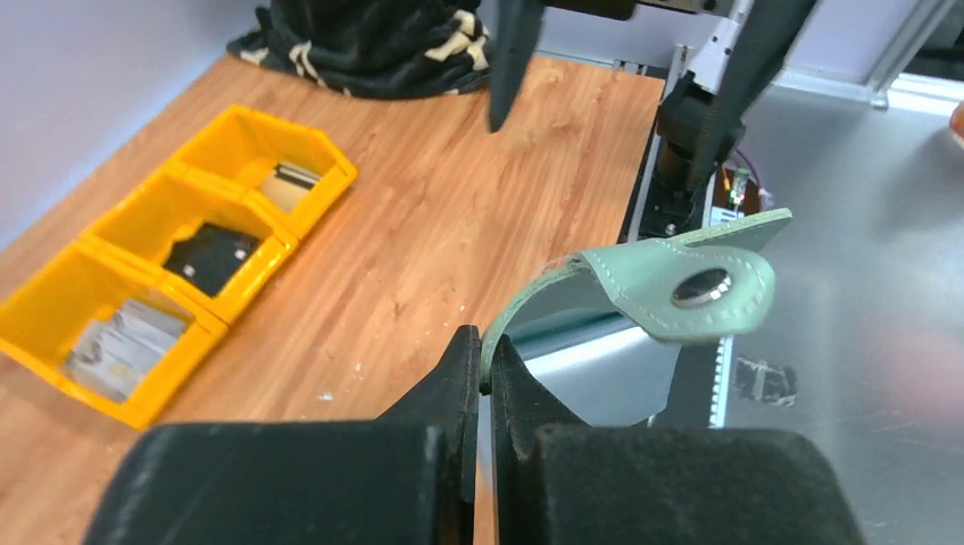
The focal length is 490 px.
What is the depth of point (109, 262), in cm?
48.8
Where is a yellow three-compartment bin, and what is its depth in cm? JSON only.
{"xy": [105, 271], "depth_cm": 51.1}
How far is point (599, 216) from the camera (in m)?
0.606
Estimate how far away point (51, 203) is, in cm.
64.1
